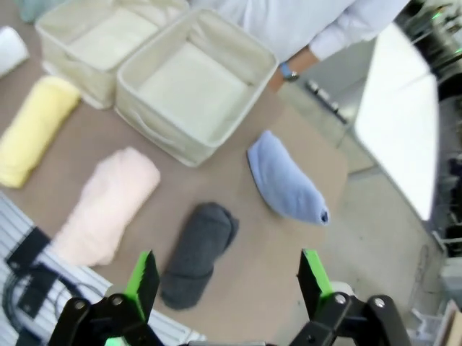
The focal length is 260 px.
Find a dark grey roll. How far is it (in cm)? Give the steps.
Location: (198, 252)
Edge pixels: (175, 245), (214, 267)
Span in the image = sqrt((214 - 175)^2 + (267 - 245)^2) = 45 px
Actual span: about 8.1 cm
Distance from the camera = focal length * actual span / span in the image = 260 * 8.1 / 45 = 46.8 cm
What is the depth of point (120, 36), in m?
0.53
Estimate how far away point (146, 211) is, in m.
0.49
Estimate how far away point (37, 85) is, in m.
0.38
